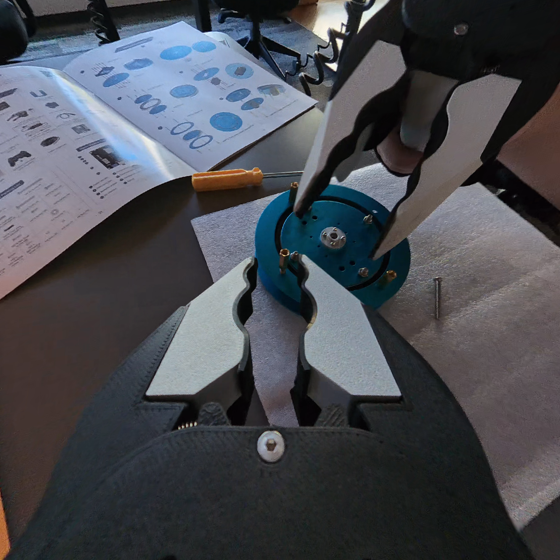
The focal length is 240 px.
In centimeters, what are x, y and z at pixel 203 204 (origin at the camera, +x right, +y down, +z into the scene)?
(-7.5, -7.4, 23.4)

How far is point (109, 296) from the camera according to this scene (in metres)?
0.184

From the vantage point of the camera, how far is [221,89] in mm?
325

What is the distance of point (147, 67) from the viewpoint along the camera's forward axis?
33.0 cm

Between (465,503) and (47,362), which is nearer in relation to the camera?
(465,503)

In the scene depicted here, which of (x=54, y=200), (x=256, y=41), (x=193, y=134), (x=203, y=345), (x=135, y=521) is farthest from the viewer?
(x=256, y=41)

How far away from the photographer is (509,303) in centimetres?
19.5

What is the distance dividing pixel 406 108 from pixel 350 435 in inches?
7.53

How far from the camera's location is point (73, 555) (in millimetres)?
37

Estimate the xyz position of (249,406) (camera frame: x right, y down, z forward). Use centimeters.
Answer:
(-2.0, 8.1, 15.3)

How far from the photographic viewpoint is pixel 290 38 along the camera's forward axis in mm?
2066

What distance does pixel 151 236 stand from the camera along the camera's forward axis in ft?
0.698

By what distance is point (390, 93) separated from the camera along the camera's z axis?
0.420 feet

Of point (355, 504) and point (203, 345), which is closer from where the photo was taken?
point (355, 504)

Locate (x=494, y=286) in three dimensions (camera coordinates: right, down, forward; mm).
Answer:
(179, 6, 202)

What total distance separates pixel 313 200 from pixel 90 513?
0.463 feet

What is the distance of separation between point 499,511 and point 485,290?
204 millimetres

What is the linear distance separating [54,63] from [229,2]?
154.5 cm

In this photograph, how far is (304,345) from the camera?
78mm

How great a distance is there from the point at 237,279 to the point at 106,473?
75mm

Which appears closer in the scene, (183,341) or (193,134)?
(183,341)

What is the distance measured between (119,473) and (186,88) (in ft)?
1.349

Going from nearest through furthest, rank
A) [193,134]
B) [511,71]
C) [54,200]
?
[511,71] → [54,200] → [193,134]
